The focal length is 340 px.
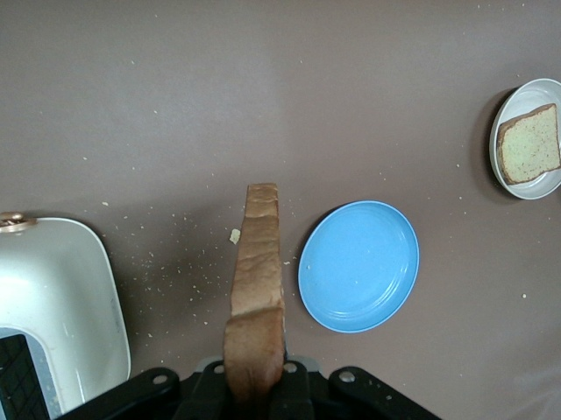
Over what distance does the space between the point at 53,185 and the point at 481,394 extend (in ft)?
2.589

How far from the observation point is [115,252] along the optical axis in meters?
0.403

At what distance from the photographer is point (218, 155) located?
0.424 meters

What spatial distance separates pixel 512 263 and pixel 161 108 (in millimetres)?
641

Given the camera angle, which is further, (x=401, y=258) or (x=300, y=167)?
(x=401, y=258)

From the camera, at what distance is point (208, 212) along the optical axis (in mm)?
431

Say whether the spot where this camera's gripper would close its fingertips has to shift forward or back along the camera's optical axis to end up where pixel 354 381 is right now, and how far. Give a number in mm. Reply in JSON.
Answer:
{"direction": "back", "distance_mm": 57}

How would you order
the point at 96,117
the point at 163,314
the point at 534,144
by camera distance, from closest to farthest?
the point at 96,117, the point at 163,314, the point at 534,144

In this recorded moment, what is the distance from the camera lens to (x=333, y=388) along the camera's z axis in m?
0.107

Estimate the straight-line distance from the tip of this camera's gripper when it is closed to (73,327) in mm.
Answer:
182

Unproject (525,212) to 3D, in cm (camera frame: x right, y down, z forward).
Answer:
(43.7, -0.3, 60.7)

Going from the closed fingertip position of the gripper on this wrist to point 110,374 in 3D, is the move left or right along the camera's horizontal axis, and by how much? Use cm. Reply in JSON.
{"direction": "left", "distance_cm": 14.9}

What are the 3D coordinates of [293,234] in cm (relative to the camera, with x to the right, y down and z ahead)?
(1.3, 2.8, 47.2)

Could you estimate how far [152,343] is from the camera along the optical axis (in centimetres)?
43.4

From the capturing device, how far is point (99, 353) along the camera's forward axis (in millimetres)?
292

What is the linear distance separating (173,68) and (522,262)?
0.671m

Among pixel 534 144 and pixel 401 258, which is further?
pixel 534 144

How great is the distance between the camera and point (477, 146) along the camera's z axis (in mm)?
549

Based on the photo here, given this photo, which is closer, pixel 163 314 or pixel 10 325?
pixel 10 325

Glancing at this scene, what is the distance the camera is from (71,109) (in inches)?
14.41

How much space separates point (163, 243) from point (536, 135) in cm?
61.0

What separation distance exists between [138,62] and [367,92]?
0.973 feet

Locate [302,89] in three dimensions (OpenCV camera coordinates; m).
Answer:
(0.025, -0.163, 0.444)

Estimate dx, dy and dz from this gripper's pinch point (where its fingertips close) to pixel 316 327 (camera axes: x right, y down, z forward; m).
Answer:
(0.059, 0.109, 0.343)

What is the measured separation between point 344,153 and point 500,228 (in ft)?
1.104

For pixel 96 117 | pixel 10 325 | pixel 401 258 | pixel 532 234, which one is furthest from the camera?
pixel 532 234

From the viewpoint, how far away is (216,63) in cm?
40.5
